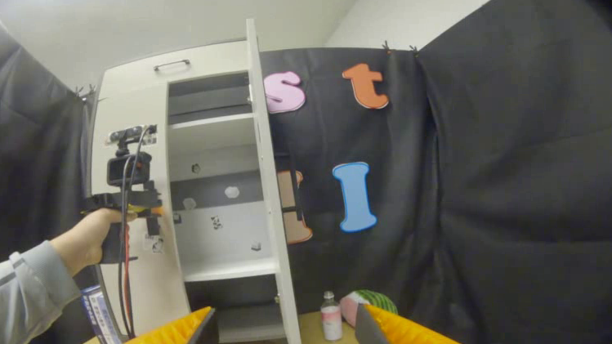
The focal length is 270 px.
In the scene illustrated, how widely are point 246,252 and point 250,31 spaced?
0.80 metres

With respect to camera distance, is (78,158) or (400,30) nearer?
(78,158)

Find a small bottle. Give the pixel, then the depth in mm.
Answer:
[331, 317], 698 mm

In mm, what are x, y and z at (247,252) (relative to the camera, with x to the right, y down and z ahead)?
(-210, 333, 894)

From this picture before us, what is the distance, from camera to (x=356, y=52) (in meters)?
1.20

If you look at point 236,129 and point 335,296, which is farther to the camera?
point 335,296

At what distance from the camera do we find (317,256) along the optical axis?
1.00 meters

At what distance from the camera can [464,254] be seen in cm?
92.1

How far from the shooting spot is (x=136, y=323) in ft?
1.60

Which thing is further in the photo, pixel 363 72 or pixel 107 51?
pixel 107 51

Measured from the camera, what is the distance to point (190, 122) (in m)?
0.65

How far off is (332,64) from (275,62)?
0.27 metres

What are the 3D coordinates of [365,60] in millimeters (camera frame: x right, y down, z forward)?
(305, -641, 1185)

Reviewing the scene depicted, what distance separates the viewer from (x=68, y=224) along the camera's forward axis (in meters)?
0.78

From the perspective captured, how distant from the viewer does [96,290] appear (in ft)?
1.85

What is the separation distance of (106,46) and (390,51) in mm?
2405

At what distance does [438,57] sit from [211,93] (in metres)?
1.04

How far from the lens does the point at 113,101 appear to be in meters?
0.62
